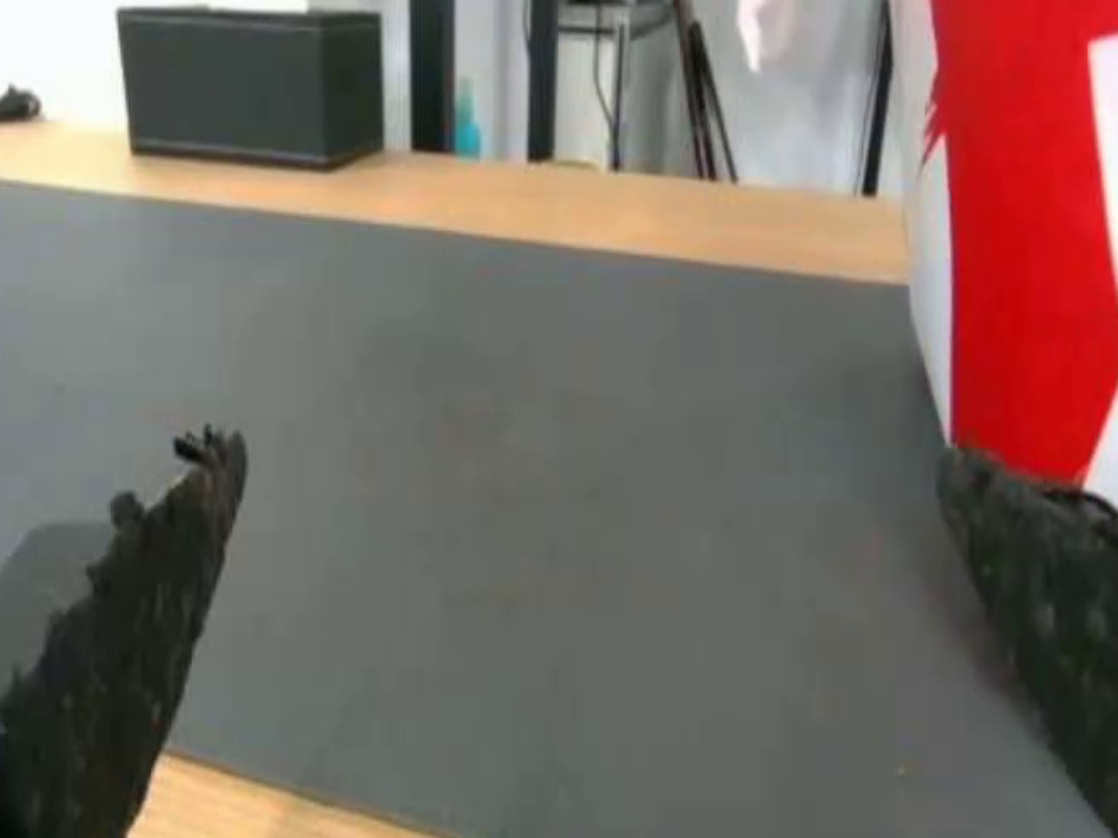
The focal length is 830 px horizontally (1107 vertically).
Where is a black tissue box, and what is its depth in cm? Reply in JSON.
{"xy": [231, 85], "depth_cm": 72.1}
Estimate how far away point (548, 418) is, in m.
0.38
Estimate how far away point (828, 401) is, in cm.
39.9
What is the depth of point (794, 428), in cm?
37.9
